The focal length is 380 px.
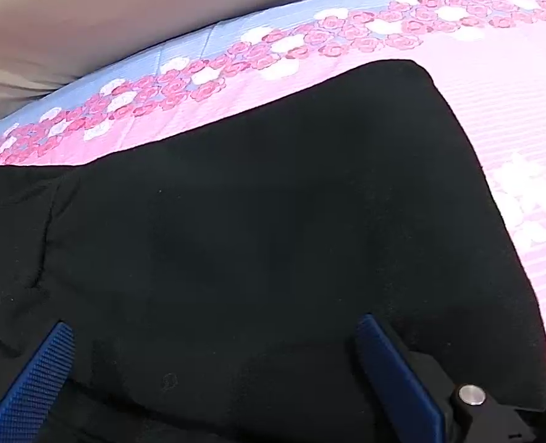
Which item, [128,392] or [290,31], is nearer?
[128,392]

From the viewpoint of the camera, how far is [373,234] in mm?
154

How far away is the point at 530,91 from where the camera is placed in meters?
0.225

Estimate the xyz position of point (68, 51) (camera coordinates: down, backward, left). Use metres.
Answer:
(-0.253, -0.459, 0.292)

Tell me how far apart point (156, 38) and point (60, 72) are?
0.167m

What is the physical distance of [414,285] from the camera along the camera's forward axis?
0.134m

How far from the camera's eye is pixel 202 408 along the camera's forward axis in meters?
0.123

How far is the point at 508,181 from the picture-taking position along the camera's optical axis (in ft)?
0.592

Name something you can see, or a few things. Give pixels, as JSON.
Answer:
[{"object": "pale blue band", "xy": [181, 46]}]

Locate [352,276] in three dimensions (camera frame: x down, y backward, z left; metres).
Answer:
(0.022, -0.147, -0.032)

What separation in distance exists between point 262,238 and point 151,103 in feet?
0.861

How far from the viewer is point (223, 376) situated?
0.130m

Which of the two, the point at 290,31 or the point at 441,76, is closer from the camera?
the point at 441,76

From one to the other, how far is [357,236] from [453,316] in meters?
0.053

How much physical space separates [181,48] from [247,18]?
0.328 ft

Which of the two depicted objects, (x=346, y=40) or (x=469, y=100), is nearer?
(x=469, y=100)

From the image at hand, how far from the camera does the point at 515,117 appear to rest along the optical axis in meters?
0.211

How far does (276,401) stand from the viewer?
0.387 ft
